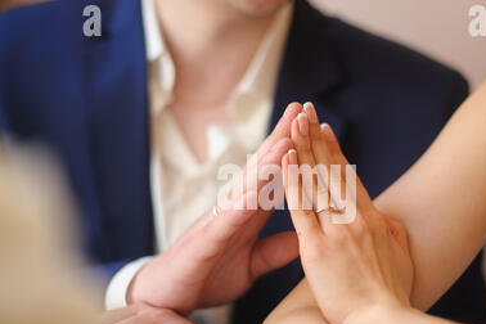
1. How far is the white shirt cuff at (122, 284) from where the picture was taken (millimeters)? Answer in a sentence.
The white shirt cuff at (122, 284) sits about 917 millimeters away.
